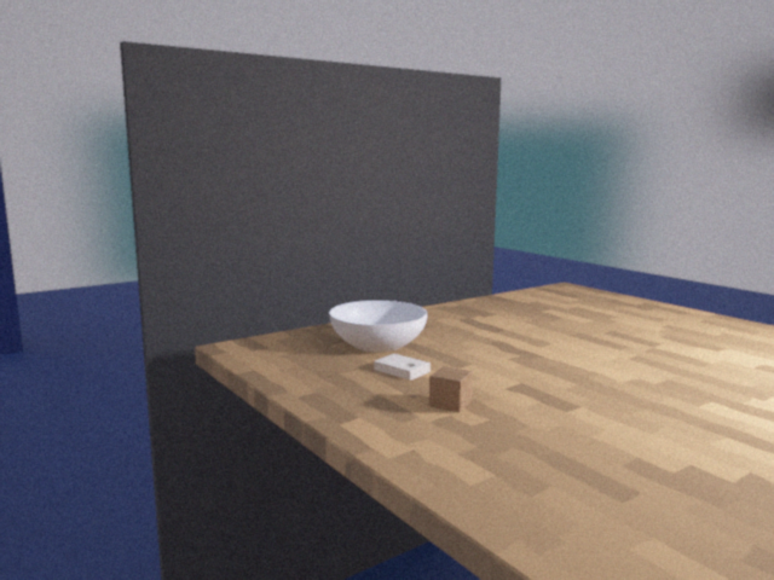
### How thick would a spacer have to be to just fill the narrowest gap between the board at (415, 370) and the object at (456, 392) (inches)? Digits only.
2.6

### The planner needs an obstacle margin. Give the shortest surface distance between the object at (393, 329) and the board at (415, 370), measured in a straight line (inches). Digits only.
0.9

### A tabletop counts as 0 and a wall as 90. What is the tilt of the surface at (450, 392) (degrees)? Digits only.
90

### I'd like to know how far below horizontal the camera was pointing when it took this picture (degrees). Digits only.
12

